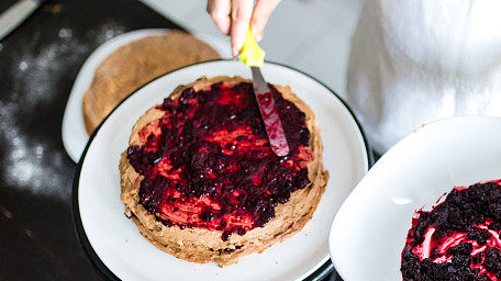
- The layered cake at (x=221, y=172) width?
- approx. 0.218 meters
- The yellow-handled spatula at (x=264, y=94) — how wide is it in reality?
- approx. 0.020 meters
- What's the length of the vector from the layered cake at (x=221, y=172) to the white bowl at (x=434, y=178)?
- approx. 0.235 meters
